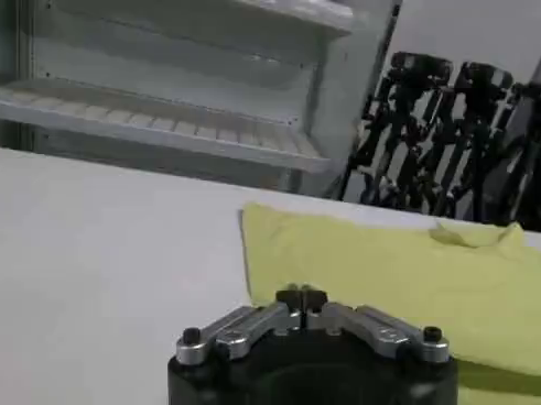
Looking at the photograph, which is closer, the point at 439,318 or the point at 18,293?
the point at 18,293

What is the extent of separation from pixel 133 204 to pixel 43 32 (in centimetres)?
101.9

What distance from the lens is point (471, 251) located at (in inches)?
18.59

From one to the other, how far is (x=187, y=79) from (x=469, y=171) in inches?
41.96

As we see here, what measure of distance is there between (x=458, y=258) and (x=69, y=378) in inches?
16.79

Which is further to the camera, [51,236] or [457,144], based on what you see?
[457,144]

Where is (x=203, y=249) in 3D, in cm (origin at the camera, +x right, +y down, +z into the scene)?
(-6.3, 4.4, 34.6)

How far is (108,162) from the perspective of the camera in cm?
123.1

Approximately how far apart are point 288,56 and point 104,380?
1180 millimetres

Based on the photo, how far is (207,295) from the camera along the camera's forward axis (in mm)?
287

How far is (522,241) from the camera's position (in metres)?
0.546

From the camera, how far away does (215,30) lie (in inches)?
45.72

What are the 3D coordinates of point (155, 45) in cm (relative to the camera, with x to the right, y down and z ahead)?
(-36.1, -49.5, 115.5)

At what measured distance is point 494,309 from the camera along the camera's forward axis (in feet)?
1.157

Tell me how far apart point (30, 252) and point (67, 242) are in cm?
2.8

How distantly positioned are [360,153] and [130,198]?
100.2cm

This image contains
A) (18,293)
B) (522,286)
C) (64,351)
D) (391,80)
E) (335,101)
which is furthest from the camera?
(391,80)

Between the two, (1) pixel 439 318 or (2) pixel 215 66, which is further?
(2) pixel 215 66

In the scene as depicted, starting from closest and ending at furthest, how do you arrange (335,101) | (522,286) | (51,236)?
(51,236)
(522,286)
(335,101)

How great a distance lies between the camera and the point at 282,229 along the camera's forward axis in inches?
16.30

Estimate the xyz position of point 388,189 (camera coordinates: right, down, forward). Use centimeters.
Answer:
(36.5, -3.9, 111.7)

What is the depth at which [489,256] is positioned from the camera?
1.544ft

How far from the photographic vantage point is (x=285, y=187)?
4.413 feet
